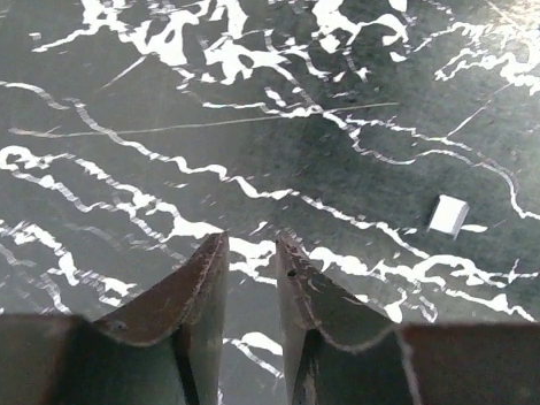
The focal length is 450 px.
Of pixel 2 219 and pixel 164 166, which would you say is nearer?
pixel 164 166

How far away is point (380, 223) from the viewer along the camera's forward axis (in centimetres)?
22.2

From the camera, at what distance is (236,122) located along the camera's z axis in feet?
0.749

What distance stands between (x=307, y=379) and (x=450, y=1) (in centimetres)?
16.8

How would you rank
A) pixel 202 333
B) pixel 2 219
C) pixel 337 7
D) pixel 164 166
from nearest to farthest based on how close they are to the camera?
pixel 202 333 < pixel 337 7 < pixel 164 166 < pixel 2 219

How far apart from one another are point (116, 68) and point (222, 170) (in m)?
0.081

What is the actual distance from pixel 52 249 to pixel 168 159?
0.115 metres

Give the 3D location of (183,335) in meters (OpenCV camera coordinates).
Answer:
(-0.014, 0.022, 0.073)

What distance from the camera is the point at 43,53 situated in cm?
25.0

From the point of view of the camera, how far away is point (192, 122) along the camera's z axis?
0.773 feet

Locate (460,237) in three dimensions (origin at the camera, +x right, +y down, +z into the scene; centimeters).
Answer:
(8.9, 1.6, 21.3)

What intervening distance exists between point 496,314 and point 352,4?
16.1 cm

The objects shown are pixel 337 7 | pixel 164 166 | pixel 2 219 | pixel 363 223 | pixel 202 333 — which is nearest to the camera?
pixel 202 333

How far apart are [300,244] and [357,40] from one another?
0.105 m

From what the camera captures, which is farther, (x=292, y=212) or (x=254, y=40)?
(x=292, y=212)

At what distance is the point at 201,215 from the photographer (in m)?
0.252

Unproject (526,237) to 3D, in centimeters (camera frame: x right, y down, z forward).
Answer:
(11.5, 1.6, 20.4)

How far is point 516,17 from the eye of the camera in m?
0.179

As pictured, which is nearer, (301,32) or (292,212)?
(301,32)

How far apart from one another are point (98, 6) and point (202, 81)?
0.233 feet

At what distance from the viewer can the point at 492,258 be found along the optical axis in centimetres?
21.2

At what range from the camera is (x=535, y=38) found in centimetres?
17.9

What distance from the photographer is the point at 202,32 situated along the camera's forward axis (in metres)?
0.219
